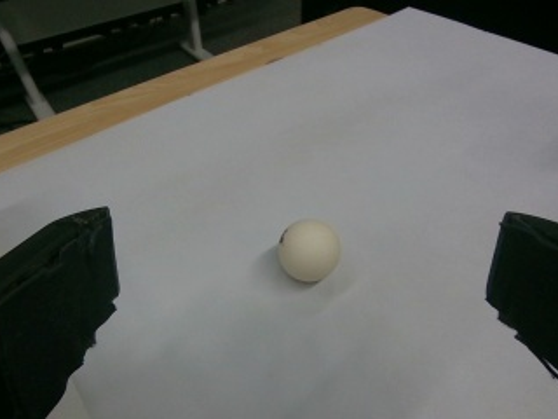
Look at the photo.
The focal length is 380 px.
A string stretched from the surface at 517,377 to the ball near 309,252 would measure 13.3 cm.
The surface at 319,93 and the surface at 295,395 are 31.2 cm apart.
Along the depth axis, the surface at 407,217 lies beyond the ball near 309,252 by 6.3 cm.
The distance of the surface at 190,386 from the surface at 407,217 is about 19.3 cm.
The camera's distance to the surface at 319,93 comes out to 41.4 cm.
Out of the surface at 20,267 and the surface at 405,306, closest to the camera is the surface at 20,267.
